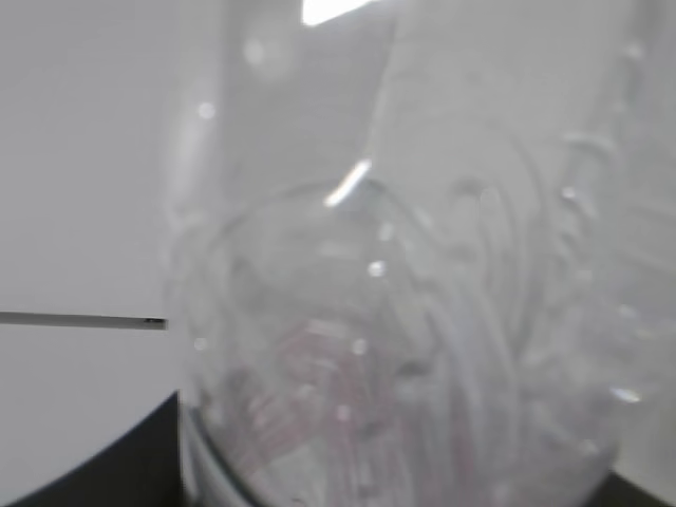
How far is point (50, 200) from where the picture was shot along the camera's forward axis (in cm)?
35.4

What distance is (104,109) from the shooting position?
1.193 ft

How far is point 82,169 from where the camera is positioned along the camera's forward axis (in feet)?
1.17

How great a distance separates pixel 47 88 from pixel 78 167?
0.184 ft

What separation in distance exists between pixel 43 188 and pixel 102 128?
5.6cm

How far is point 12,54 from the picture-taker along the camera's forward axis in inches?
13.76

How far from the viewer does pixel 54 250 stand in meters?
0.36

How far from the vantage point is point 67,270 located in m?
0.36

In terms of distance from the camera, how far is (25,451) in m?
0.36

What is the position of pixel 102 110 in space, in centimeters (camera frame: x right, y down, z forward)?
(-16.3, -8.7, 36.2)

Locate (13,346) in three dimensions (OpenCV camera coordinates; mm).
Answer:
(-221, 75, 356)

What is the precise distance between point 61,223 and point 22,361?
98 millimetres

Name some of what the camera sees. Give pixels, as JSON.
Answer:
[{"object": "clear ribbed bottle", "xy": [423, 317]}]

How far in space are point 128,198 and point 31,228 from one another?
0.07 m

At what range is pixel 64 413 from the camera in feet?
1.20
